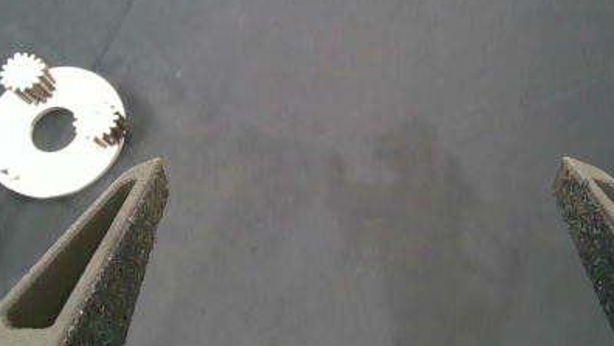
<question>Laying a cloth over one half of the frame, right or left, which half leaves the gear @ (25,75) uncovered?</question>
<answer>Right</answer>
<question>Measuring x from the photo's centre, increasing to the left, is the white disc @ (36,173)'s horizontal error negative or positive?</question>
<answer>Positive</answer>
